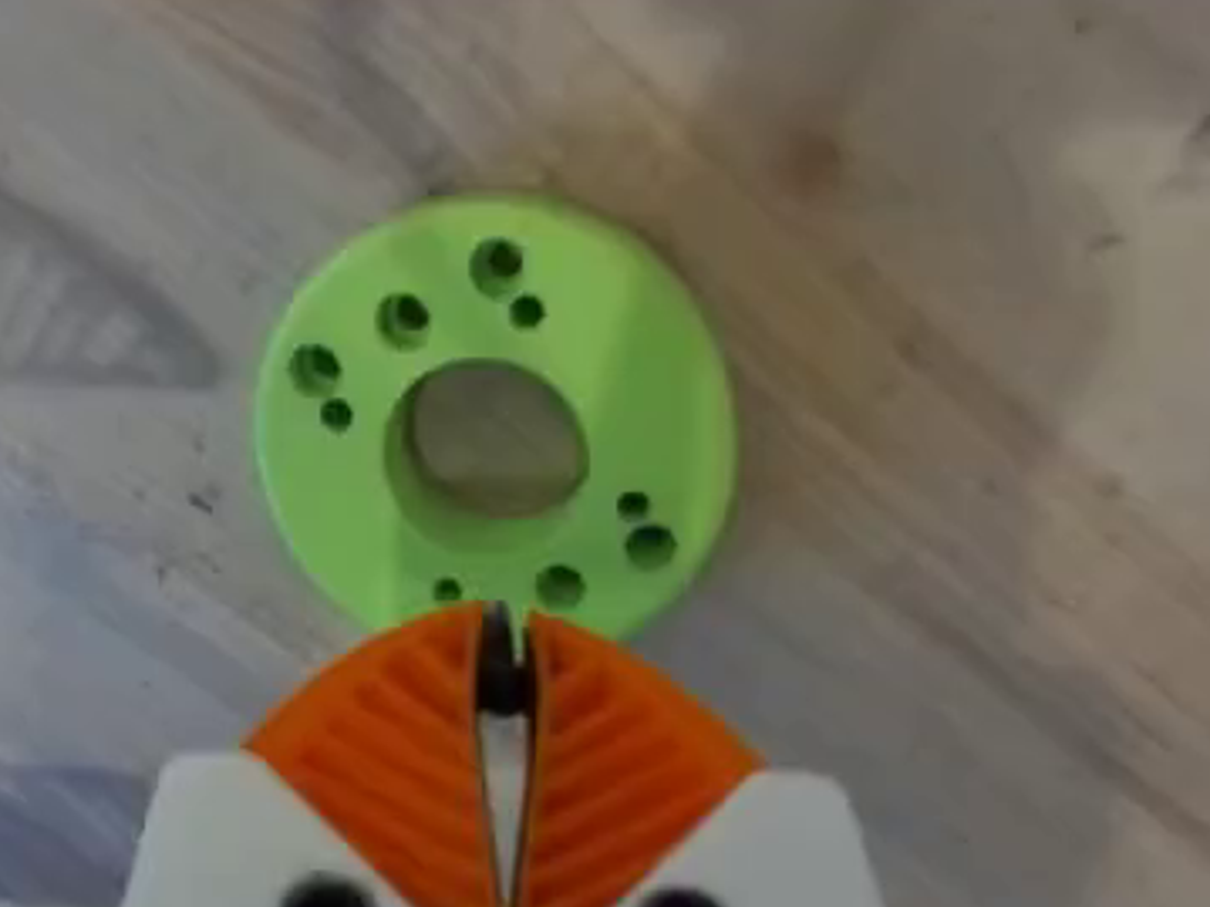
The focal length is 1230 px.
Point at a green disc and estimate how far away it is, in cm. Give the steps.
Location: (497, 278)
Edges: (257, 403), (732, 423)
Span in the image = √((732 − 257)² + (423 − 403)²) = 475 px
Real span ≈ 8.8 cm
Depth = focal length × real span / span in the image = 1230 × 8.8 / 475 = 22.8 cm
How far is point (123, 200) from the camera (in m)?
0.238
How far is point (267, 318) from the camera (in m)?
0.244
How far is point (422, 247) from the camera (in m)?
0.214
